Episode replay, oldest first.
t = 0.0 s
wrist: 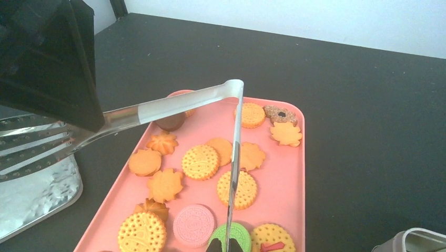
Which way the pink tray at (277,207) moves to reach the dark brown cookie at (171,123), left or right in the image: left.
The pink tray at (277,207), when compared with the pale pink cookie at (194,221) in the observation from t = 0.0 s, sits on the right.
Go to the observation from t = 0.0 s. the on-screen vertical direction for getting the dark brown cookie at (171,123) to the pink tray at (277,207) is down
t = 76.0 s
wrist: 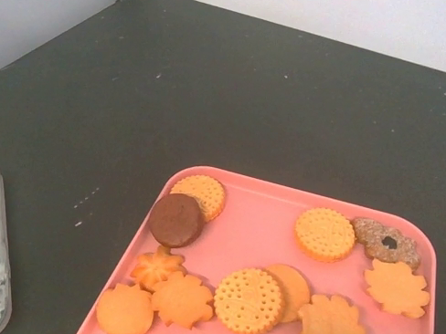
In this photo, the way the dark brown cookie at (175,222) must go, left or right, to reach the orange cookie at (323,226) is right.
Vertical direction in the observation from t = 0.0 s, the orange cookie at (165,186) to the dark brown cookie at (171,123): up.
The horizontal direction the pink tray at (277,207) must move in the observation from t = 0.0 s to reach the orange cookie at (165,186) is left.
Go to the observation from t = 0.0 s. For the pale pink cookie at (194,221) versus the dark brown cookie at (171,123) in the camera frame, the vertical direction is down.
